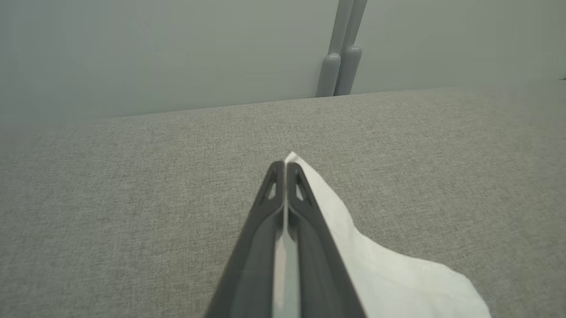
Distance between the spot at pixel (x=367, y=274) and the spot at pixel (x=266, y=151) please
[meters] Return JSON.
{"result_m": 0.101}
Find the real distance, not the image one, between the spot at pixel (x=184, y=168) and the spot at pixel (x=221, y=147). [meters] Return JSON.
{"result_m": 0.031}
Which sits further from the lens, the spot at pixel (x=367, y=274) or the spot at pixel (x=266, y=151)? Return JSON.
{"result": "spot at pixel (x=266, y=151)"}
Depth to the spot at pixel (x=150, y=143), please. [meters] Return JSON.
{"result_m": 0.178}
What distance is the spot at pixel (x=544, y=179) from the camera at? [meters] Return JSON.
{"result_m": 0.169}
